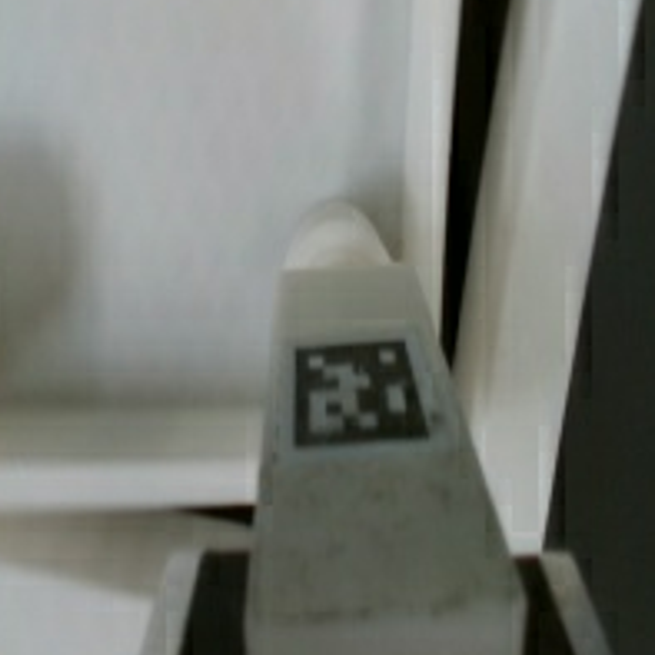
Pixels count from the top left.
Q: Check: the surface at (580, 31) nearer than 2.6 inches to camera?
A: No.
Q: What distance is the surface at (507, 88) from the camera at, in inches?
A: Approx. 5.4 inches.
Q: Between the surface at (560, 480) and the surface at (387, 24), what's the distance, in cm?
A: Approx. 9.8 centimeters.
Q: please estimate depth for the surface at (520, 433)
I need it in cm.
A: Approx. 13.8 centimeters.
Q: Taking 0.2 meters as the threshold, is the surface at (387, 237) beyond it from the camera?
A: No.
